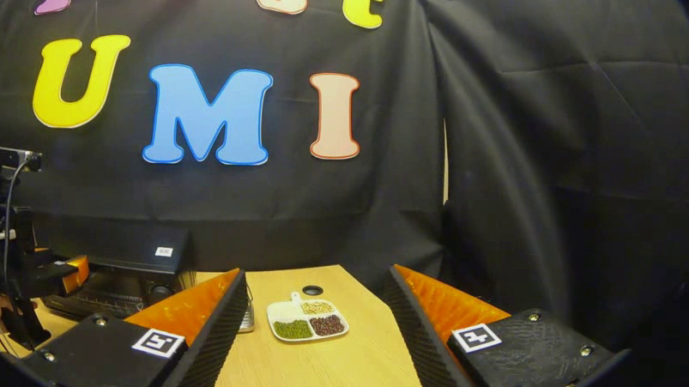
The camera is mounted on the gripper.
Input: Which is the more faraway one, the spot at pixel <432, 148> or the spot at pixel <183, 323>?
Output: The spot at pixel <432, 148> lies farther out.
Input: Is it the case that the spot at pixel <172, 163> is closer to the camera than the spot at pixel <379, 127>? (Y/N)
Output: Y
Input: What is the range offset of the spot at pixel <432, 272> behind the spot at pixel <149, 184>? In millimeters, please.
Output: Looks like 373 mm.
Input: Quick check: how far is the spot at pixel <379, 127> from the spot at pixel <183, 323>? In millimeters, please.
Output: About 862 mm, straight-line.
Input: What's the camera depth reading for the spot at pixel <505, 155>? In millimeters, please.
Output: Roughly 790 mm.
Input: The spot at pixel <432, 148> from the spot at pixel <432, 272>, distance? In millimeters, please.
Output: I get 514 mm.
